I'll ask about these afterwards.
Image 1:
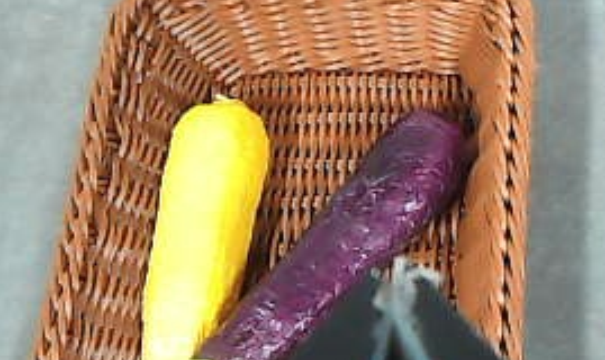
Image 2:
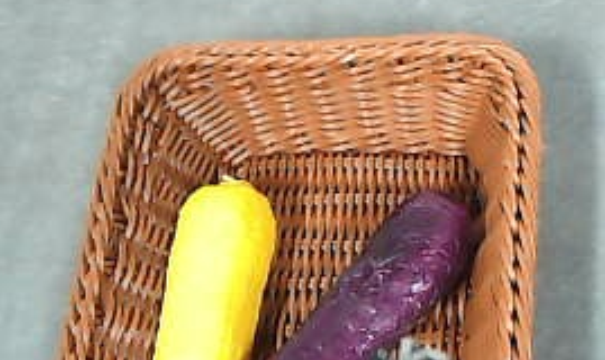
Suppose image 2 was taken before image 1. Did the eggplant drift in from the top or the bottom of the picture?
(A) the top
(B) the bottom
B

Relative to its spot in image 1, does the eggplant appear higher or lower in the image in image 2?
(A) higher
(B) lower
B

